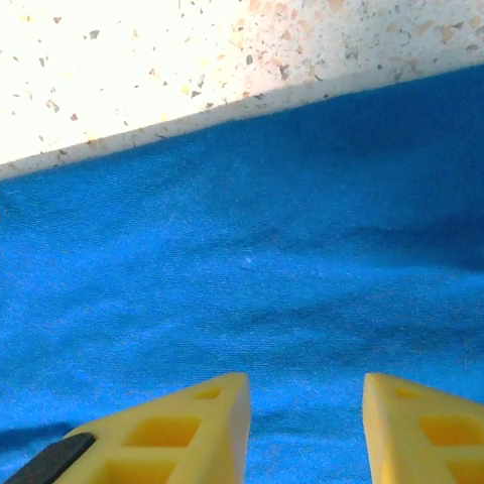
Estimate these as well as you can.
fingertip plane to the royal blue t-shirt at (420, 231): 0.033 m.
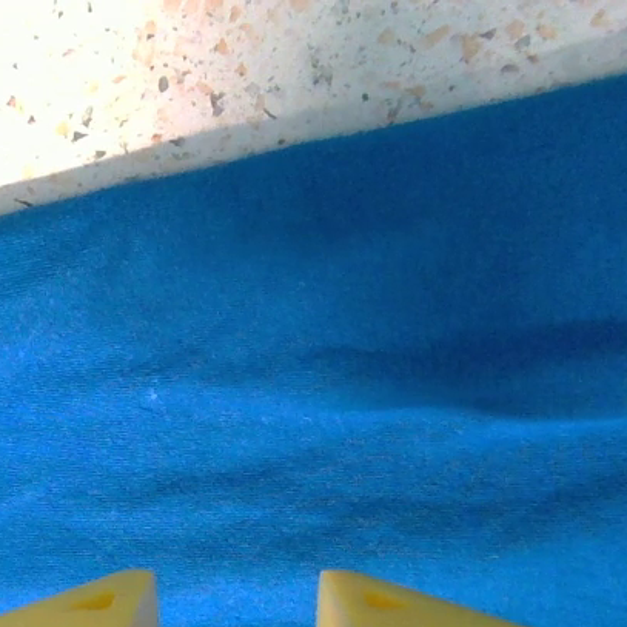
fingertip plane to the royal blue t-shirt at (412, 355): 0.032 m.
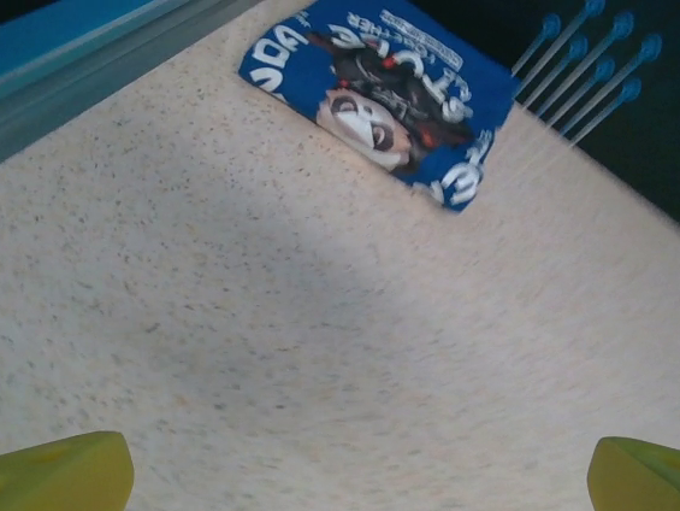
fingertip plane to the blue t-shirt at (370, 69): 0.396 m.
